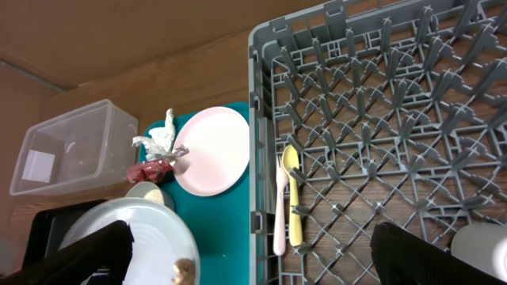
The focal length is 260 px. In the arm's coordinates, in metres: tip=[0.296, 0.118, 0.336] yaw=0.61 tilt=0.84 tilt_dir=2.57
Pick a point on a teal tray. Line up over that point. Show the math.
Teal tray: at (215, 216)
Spot straight below the gripper: (337, 232)
Offset right in the image ≈ -0.218 m
Offset up in the image ≈ 0.027 m
Image right, in the arm's axes = (cos(yaw), sin(yaw)) = (cos(0.61), sin(0.61)) = (0.820, 0.573)
Image up, in the arm's axes = (-sin(yaw), cos(yaw)) = (-0.573, 0.820)
Move = offset right × image right + offset up × image up = -0.218 × (0.820, 0.573) + 0.027 × (-0.573, 0.820) = (-0.194, -0.103) m
Target = tip + move = (0.296, 0.118) + (-0.194, -0.103) = (0.102, 0.015) m
Length of the move = √((-0.194)² + (-0.103)²) = 0.220 m
Already lined up (within 0.02 m)? 0.220 ≥ 0.02, so no
